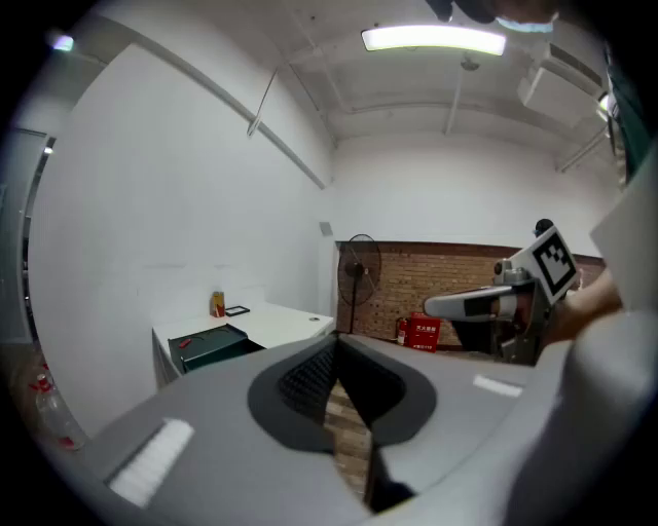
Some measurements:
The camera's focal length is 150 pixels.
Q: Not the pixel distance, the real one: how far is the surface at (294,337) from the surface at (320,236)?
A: Estimated: 1.51 metres.
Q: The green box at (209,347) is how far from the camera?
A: Somewhere near 0.36 metres.
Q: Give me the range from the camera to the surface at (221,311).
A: It's roughly 0.74 metres from the lens.
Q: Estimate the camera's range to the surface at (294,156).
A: About 1.33 metres from the camera.
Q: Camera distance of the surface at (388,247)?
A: Roughly 1.94 metres.
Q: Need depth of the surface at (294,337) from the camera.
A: The camera is 0.64 metres from the surface at (294,337).
